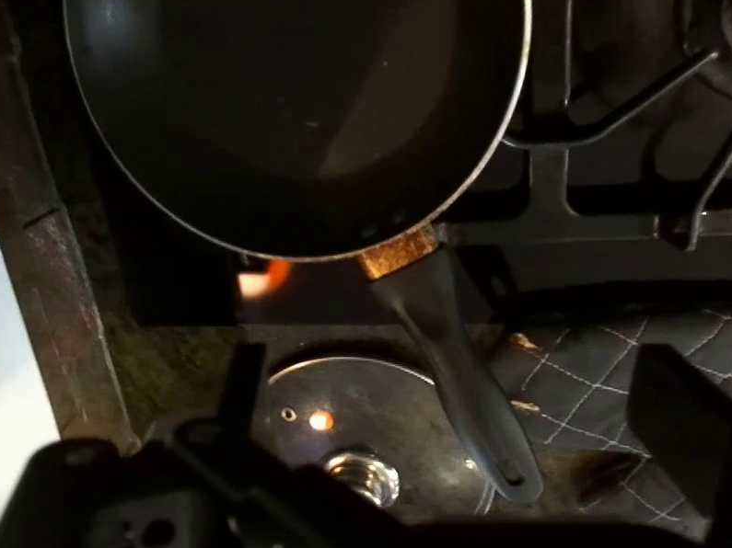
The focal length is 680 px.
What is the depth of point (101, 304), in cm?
49.3
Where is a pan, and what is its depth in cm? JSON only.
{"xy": [305, 99], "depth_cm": 34.0}
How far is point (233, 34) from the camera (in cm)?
33.6
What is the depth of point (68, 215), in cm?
46.3
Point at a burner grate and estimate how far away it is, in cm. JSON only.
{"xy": [608, 229], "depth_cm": 35.9}
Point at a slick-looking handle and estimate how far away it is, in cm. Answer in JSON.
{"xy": [464, 377], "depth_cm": 32.5}
